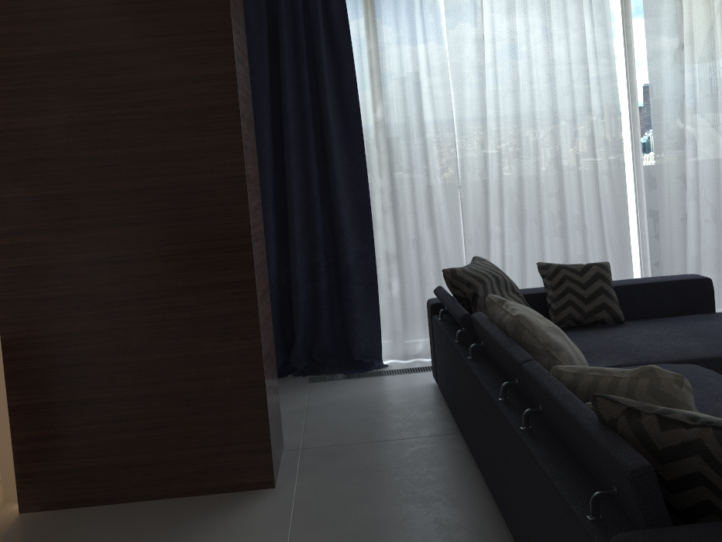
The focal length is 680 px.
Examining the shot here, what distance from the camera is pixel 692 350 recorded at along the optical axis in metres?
3.21

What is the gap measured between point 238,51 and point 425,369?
240 cm

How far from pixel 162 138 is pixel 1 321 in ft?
3.21

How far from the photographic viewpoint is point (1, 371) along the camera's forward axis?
9.62ft

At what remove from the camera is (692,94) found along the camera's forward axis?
4398mm

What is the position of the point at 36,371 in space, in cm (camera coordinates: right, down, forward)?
(-131, 40, 281)

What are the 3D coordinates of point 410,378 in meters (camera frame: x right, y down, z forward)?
(0.30, 0.65, 4.25)

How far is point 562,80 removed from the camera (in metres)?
4.45

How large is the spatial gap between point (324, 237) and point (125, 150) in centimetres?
190

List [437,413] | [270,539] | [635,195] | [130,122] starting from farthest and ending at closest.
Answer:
[635,195]
[437,413]
[130,122]
[270,539]

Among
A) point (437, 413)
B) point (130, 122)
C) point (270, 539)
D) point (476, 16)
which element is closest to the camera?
point (270, 539)

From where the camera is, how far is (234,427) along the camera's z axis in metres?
2.87

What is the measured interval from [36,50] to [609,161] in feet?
11.4

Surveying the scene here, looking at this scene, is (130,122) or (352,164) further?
(352,164)

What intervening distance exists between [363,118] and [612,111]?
1.65 metres

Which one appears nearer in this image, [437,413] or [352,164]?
[437,413]

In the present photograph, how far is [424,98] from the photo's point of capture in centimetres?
442

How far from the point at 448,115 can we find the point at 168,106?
2.21 meters

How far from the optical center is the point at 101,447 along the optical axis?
286 centimetres

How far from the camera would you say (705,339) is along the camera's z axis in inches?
132

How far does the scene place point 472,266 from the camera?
3614 mm

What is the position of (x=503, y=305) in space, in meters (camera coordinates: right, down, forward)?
(0.58, 0.14, 2.82)
